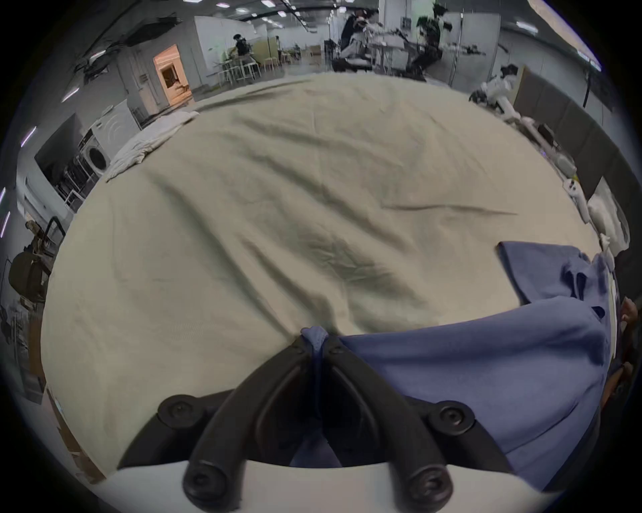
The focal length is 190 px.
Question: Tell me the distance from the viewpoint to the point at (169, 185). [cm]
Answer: 17

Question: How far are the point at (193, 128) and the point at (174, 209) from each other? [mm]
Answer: 274

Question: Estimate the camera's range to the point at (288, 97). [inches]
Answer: 11

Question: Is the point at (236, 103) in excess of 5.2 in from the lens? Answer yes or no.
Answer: Yes.

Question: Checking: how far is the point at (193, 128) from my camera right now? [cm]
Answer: 27

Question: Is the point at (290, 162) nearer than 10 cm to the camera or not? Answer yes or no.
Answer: No.

